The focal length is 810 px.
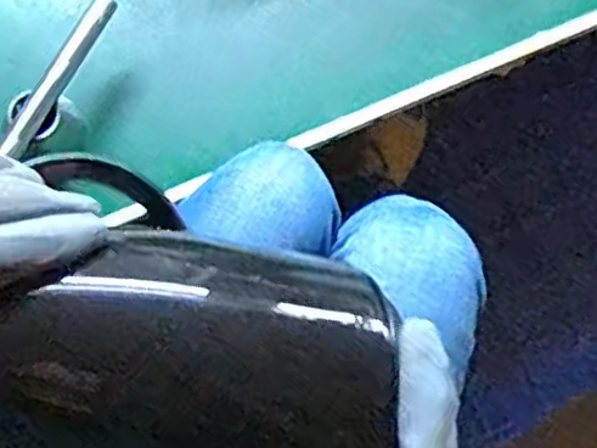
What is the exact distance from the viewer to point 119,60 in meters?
0.614

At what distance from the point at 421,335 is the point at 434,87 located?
1.169 feet

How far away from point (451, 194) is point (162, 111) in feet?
1.672

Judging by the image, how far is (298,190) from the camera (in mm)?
555

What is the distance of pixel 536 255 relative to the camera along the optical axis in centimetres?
106.1

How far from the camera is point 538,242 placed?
1.062 m

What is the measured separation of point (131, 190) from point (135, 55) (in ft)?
0.812

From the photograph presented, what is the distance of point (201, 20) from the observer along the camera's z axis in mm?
646

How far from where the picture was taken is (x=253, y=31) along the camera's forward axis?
2.150 ft

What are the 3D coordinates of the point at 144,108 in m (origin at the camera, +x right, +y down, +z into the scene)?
(-0.122, -0.091, 0.623)

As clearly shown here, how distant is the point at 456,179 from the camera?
103.5 cm

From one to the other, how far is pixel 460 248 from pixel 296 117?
0.190 metres

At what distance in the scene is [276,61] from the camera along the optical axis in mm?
656

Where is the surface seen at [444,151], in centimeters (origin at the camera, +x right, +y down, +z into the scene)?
(17.2, -9.0, 102.1)

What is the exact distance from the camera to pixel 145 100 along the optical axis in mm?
623

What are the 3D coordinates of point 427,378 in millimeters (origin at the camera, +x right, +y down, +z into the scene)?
(49, 60, 339)
